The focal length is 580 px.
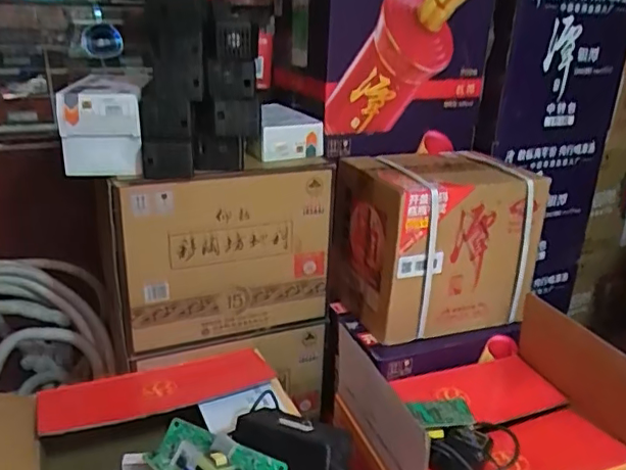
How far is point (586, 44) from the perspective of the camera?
1.155 meters

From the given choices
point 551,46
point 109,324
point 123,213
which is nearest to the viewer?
point 123,213

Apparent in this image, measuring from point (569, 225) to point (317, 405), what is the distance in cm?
70.1

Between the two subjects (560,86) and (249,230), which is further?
(560,86)

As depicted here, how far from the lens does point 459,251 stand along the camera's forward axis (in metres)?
1.008

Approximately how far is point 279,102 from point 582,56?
616 mm

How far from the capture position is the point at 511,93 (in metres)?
1.156

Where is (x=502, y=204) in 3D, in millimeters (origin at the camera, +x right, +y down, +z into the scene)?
(329, -52, 1012)

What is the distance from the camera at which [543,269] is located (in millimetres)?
1367

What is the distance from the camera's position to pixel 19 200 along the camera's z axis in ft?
4.123

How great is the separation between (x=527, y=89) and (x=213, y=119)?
0.654 meters

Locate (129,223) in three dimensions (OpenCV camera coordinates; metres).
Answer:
(-0.289, -0.018, 0.918)

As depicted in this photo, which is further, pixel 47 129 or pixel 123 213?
pixel 47 129

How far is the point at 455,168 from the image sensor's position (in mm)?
1112

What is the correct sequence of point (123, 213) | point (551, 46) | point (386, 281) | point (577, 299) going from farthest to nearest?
point (577, 299)
point (551, 46)
point (386, 281)
point (123, 213)

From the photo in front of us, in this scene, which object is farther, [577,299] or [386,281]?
[577,299]

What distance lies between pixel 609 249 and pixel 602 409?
0.761 meters

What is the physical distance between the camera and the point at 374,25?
3.442 ft

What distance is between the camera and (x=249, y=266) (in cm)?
104.2

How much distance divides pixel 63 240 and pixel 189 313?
0.532m

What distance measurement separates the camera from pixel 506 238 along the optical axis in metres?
1.035

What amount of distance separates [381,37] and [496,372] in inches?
25.58

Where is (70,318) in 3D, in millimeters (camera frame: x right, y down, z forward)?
(-509, 175, 1226)
